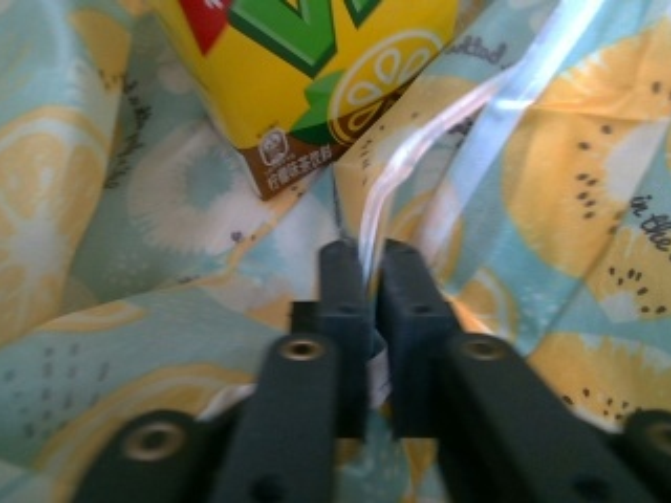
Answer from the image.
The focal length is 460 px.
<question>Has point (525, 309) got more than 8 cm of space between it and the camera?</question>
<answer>Yes</answer>
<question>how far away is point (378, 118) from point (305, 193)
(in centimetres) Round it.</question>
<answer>~3 cm</answer>
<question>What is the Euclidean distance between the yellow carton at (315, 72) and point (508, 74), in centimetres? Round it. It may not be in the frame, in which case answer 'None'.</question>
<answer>~4 cm</answer>
